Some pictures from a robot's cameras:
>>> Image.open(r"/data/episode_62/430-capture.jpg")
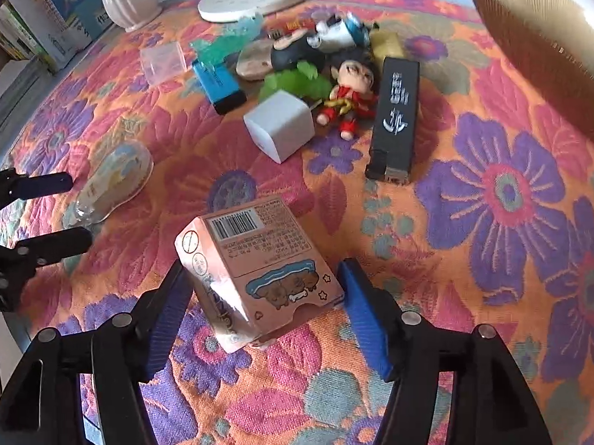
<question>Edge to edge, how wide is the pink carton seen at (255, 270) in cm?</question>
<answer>5.0 centimeters.</answer>
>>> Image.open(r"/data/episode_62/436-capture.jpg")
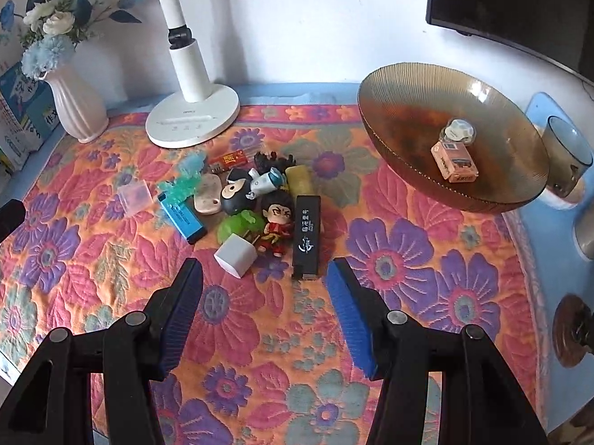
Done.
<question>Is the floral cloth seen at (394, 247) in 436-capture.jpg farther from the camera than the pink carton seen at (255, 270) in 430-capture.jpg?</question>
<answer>Yes.</answer>
